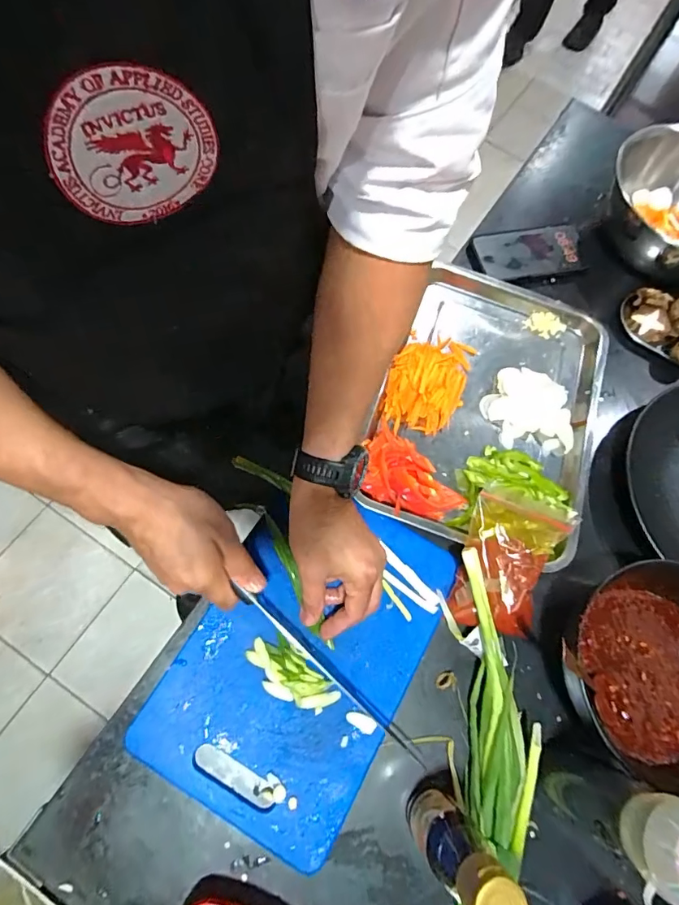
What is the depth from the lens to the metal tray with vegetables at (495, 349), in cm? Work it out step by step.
Edges: (536, 293), (456, 543)
Real size across the view ≈ 30.7 cm
Apparent size = √((536 − 456)² + (543 − 293)²) = 262 px
Focal length ≈ 460 px
Distance = focal length × real size / apparent size = 460 × 30.7 / 262 = 53.9 cm
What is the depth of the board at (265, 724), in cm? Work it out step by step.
Edges: (399, 523), (215, 814)
Real size across the view ≈ 32.5 cm
Apparent size = √((399 − 215)² + (814 − 523)²) = 344 px
Distance = focal length × real size / apparent size = 460 × 32.5 / 344 = 43.5 cm
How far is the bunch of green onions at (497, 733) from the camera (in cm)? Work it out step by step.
Edges: (472, 548), (517, 879)
Real size across the view ≈ 29.9 cm
Apparent size = √((517 − 472)² + (879 − 548)²) = 334 px
Distance = focal length × real size / apparent size = 460 × 29.9 / 334 = 41.2 cm
